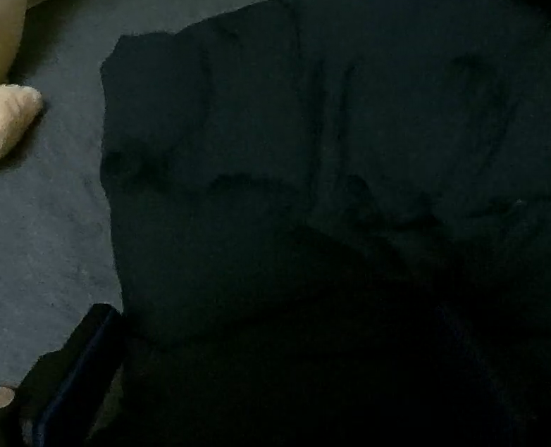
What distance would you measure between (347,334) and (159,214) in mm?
72

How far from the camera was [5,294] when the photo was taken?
0.492ft

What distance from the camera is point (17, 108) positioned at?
19.4cm

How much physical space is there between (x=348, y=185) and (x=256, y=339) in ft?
0.192

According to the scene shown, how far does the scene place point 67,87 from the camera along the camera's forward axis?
22.5 centimetres

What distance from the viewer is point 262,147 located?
0.152 metres

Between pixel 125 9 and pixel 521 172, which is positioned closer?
pixel 521 172

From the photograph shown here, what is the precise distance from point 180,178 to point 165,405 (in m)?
0.079

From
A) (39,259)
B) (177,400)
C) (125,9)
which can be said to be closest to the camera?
(177,400)

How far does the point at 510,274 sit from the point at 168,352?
0.105 m

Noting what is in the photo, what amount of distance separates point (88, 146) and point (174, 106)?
59 millimetres

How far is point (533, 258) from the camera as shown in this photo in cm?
11.7

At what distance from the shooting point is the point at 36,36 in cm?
27.7

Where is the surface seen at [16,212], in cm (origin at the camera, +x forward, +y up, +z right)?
(17.4, 0.3, -11.8)

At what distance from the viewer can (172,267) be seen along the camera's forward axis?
132 millimetres

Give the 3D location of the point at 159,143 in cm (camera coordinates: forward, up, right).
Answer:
(15.7, 3.0, -4.3)

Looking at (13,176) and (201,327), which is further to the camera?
(13,176)

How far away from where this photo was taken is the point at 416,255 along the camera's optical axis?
5.03 inches

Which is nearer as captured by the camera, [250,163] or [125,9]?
[250,163]

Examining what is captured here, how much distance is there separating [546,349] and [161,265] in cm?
12.2

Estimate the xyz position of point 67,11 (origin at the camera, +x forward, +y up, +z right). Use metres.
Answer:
(0.292, 0.168, -0.168)

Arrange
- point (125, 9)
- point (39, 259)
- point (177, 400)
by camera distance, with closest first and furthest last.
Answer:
point (177, 400) < point (39, 259) < point (125, 9)

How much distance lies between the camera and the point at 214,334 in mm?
122
